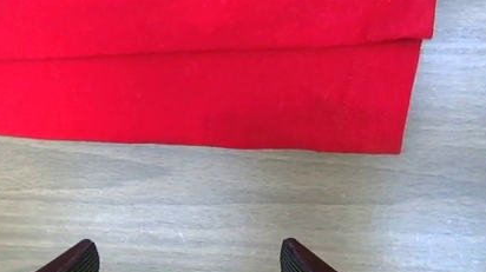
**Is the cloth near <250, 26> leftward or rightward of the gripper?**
right

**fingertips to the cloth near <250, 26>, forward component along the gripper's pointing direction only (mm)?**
104 mm

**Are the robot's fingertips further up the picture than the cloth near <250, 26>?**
no

